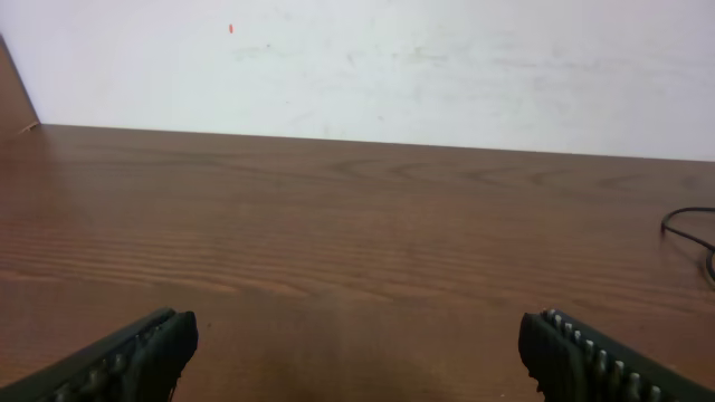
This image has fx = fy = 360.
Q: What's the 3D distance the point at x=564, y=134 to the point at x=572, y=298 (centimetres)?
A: About 35.9 cm apart.
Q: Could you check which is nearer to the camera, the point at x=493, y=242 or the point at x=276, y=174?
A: Going with the point at x=493, y=242.
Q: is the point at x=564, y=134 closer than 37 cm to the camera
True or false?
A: False
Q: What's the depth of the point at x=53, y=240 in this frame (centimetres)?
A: I'd estimate 36.5 cm.
